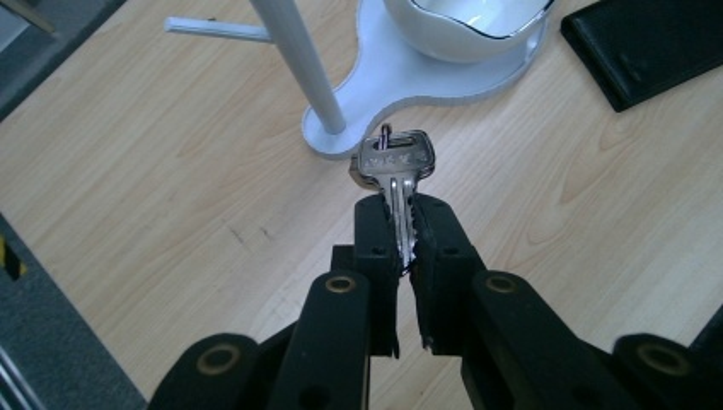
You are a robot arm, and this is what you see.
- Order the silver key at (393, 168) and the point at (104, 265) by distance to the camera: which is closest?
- Between the point at (104, 265) and the silver key at (393, 168), the nearer to the camera turns out to be the silver key at (393, 168).
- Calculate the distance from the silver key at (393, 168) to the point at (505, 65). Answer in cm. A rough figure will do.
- From the silver key at (393, 168) to the point at (505, 65) it is 24 cm.
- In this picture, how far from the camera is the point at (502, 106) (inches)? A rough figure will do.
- The range from the camera to the point at (502, 106) is 13 in.
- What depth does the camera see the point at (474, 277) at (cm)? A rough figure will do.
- The estimated depth of the point at (474, 277) from the camera is 8 cm.
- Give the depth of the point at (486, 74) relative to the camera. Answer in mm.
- The point at (486, 74) appears at a camera distance of 313 mm.
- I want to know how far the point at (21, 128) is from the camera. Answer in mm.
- The z-distance from the camera to the point at (21, 128) is 378 mm.
